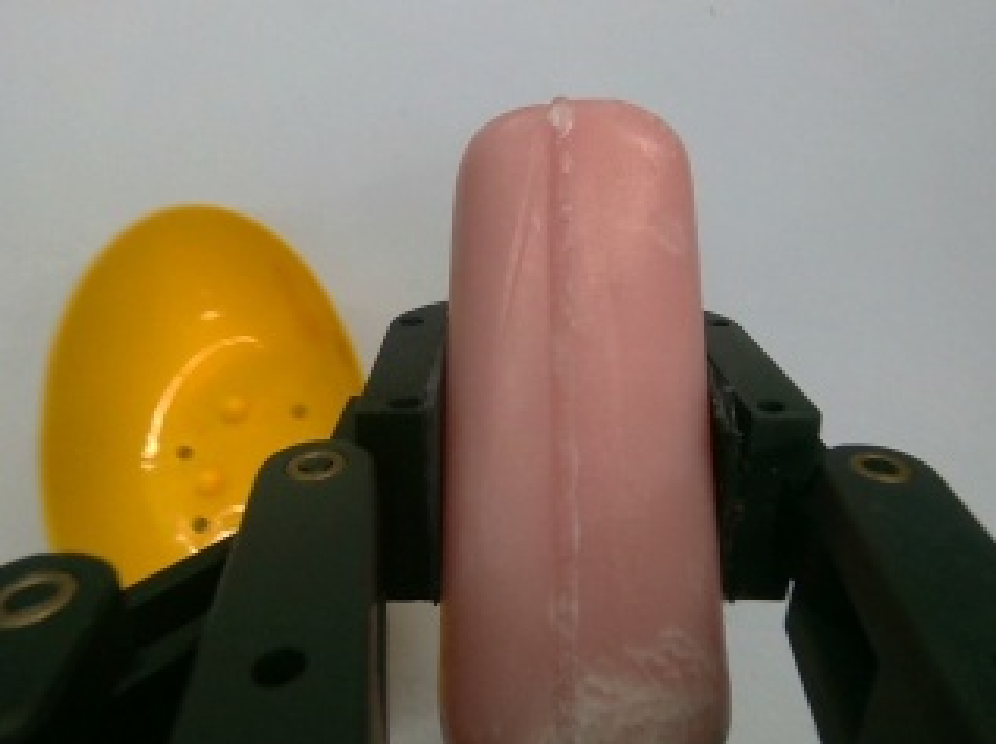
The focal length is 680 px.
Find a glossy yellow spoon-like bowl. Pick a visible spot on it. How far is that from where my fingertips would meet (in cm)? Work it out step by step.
Where the fingertips would meet: at (545, 347), depth ~ 10.8 cm
Glossy yellow spoon-like bowl: at (186, 409), depth ~ 18.3 cm
Ahead = object depth - fingertip depth = 18.3 - 10.8 = 7.5 cm
Right of the fingertips ~ -9.3 cm
Down from the fingertips ~ 1.3 cm
Distance = sqrt(ahead**2 + right**2 + down**2) = sqrt(7.5**2 + (-9.3)**2 + 1.3**2) = 12.0 cm
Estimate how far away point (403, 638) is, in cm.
19.0
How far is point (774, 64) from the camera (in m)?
0.30
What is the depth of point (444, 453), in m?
0.09
